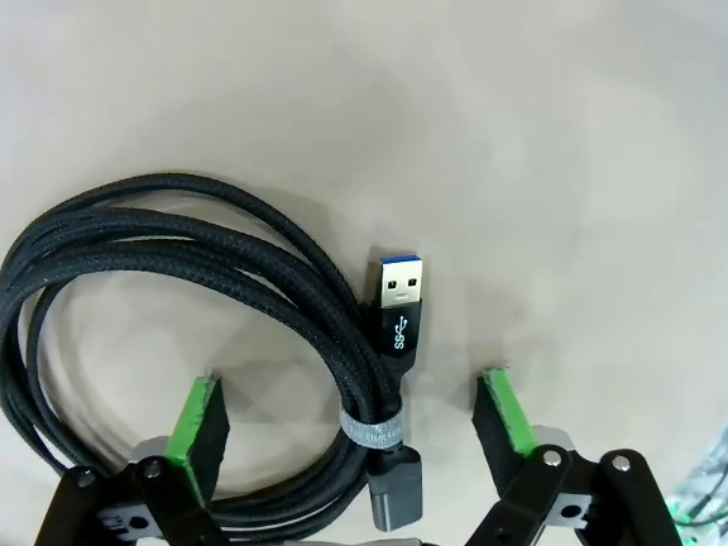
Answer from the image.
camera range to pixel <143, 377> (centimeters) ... 14.3
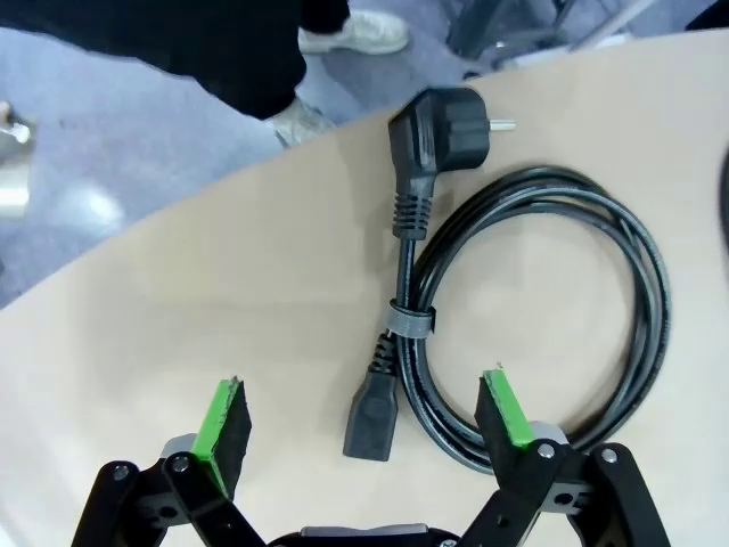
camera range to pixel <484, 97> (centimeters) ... 18.0
